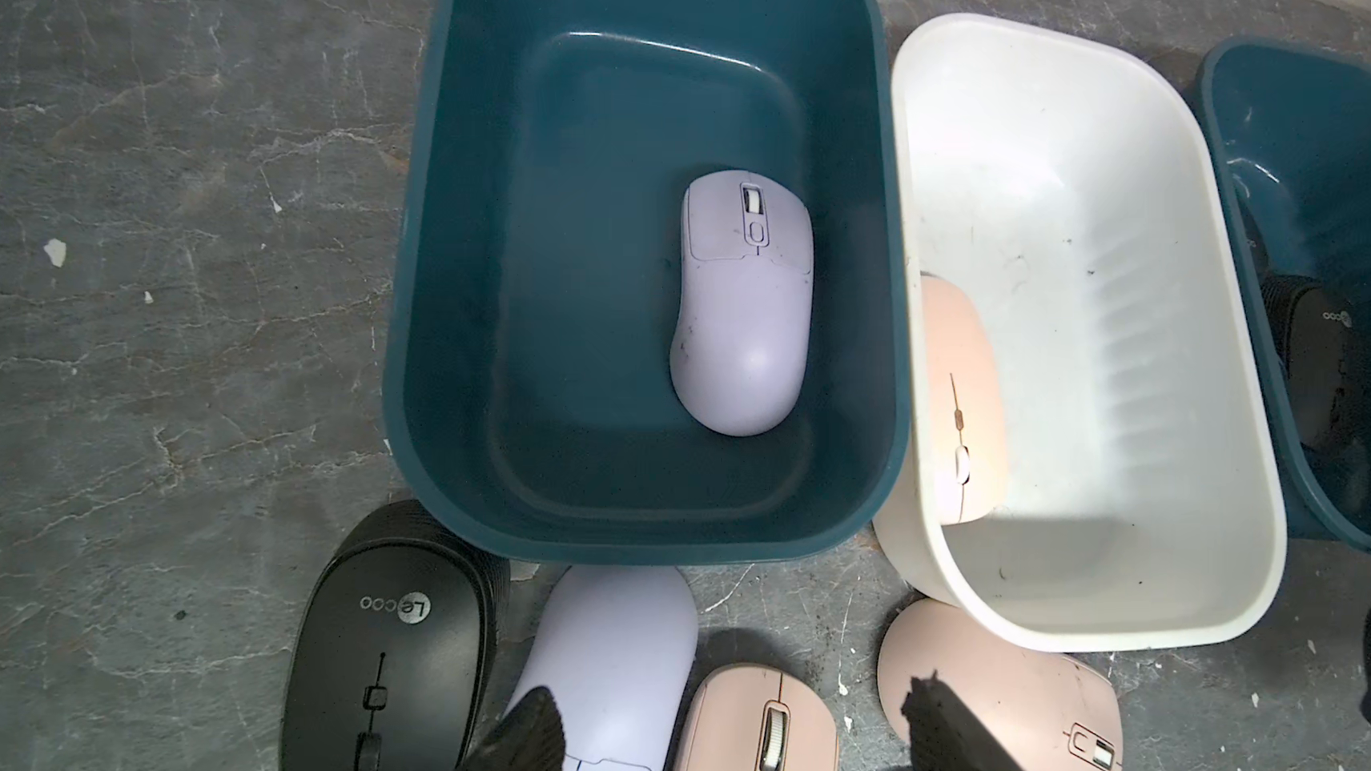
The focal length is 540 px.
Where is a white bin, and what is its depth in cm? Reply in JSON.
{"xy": [1056, 176], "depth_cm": 29.7}
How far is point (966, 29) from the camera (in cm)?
23.3
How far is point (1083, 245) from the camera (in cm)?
29.8
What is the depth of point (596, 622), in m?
0.187
